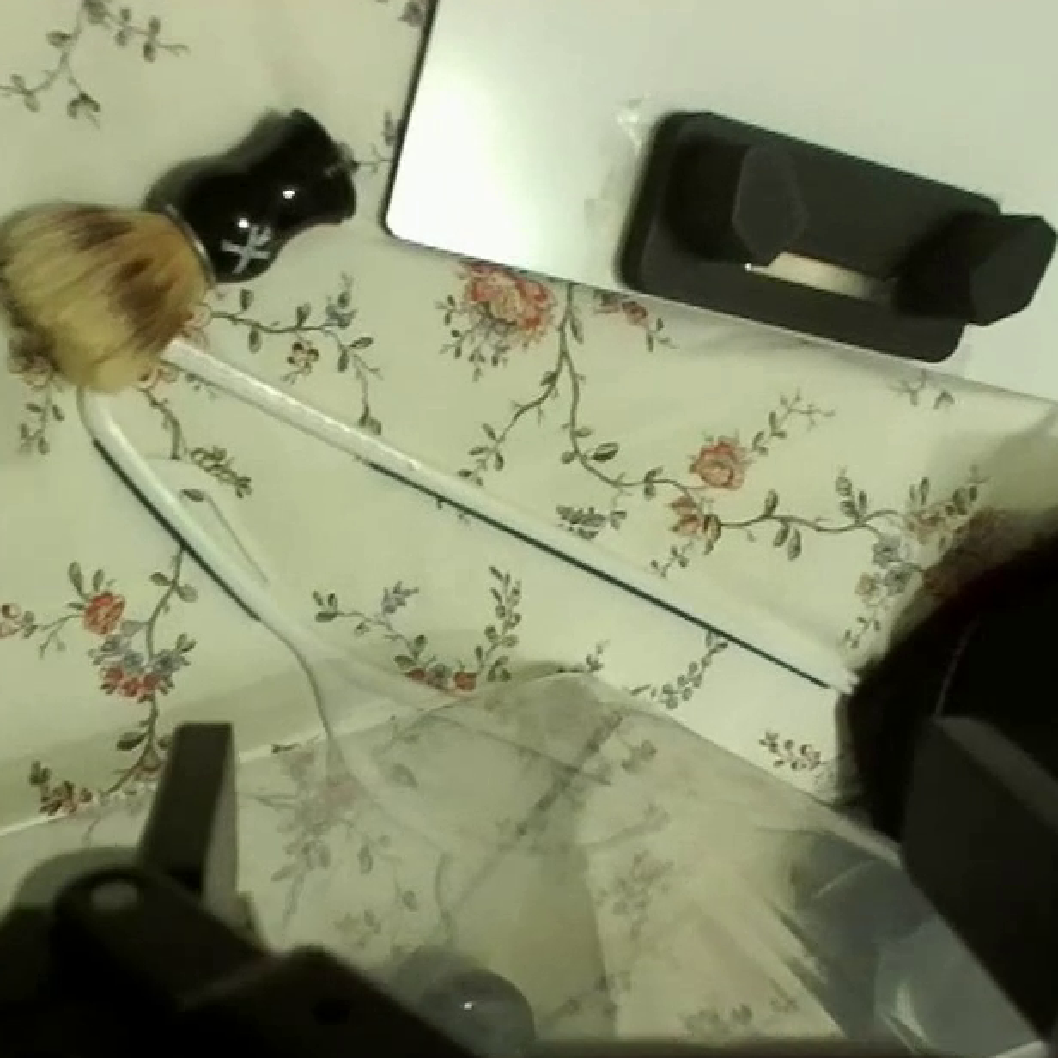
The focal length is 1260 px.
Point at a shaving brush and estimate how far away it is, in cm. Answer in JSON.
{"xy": [107, 291], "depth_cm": 36.3}
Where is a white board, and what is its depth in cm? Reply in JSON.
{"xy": [543, 136], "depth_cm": 42.4}
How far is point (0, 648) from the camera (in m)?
0.425
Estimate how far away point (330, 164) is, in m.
0.387
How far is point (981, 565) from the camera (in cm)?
52.4
